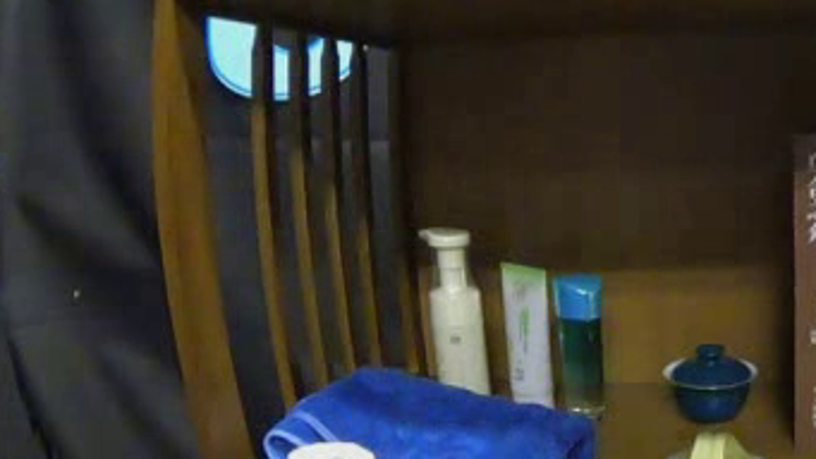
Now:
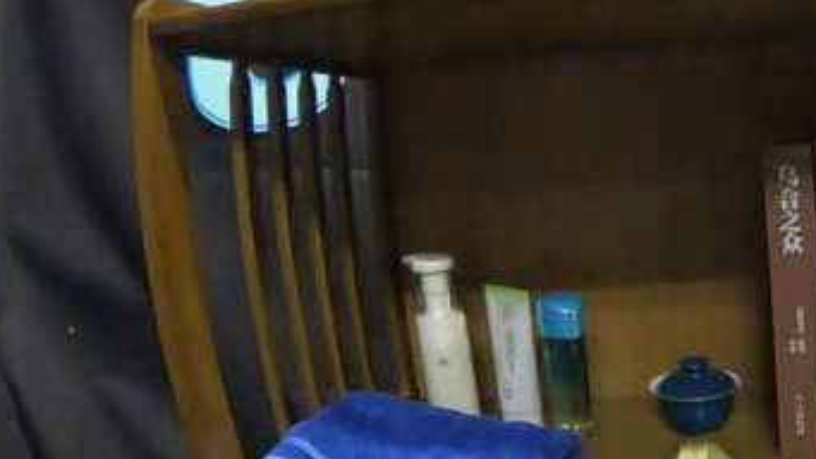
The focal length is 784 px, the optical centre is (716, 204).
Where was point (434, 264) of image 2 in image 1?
[450, 239]
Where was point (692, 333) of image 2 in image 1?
[710, 320]
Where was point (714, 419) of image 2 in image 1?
[728, 409]
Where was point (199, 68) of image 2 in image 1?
[221, 32]
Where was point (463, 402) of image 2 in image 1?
[473, 382]
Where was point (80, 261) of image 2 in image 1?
[88, 226]
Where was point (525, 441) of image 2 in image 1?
[537, 423]
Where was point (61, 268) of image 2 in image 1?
[68, 233]
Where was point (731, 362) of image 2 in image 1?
[748, 351]
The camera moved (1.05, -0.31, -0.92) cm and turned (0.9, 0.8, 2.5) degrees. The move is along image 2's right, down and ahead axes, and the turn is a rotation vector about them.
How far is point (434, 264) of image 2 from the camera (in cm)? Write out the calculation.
Match in image 1: (450, 239)
Lens distortion: too large to triangulate
Estimated depth ≈ 60.2 cm
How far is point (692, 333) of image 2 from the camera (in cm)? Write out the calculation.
Match in image 1: (710, 320)
Lens distortion: too large to triangulate
Estimated depth ≈ 72.1 cm
